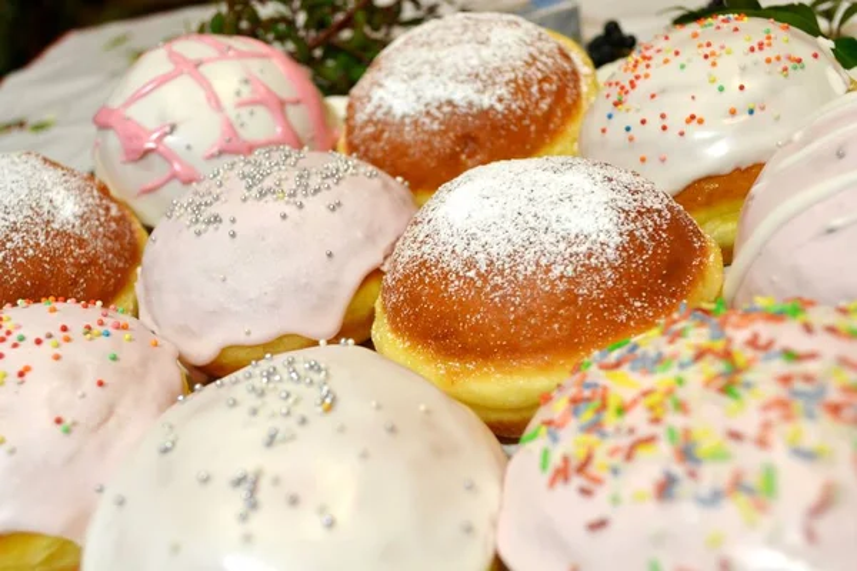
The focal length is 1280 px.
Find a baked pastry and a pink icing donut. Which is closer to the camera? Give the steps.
Baked pastry: pixel (536, 277), depth: about 31.8 cm
Pink icing donut: pixel (269, 250), depth: about 35.8 cm
Compare the depths: 31.8 < 35.8
Answer: baked pastry
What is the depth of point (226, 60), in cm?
44.1
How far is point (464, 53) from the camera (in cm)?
42.0
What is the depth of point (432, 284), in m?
0.33
